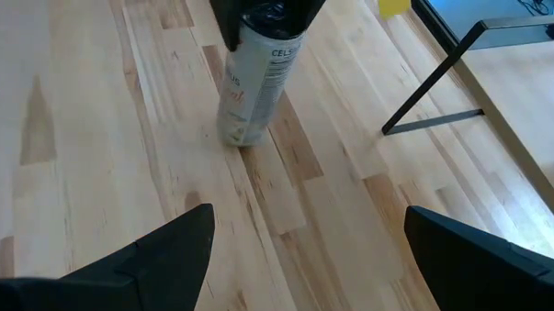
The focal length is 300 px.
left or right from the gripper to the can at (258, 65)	left
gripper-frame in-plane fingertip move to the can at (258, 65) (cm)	left 4, up 5
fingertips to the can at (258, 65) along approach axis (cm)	16
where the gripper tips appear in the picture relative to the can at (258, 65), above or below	below
